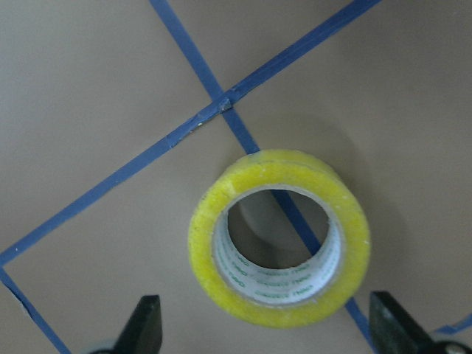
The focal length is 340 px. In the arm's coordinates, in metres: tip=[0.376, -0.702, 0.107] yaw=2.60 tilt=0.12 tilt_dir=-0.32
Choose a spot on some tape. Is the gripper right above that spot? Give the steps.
Tape: pixel (296, 296)
Where the gripper would land: (269, 233)
Offset right in the picture ≈ 0.018 m
Offset up in the picture ≈ -0.032 m
Picture right, in the arm's axes = (cos(yaw), sin(yaw)) = (cos(2.60), sin(2.60)) = (-0.857, 0.516)
Picture up, in the arm's axes = (-sin(yaw), cos(yaw)) = (-0.516, -0.857)
Move = offset right × picture right + offset up × picture up = 0.018 × (-0.857, 0.516) + (-0.032) × (-0.516, -0.857) = (0.001, 0.037) m
Target = tip + move = (0.376, -0.702) + (0.001, 0.037) = (0.377, -0.665) m
Length of the move = √(0.001² + 0.037²) = 0.037 m
Lined up (within 0.02 m)? 0.037 ≥ 0.02, so no
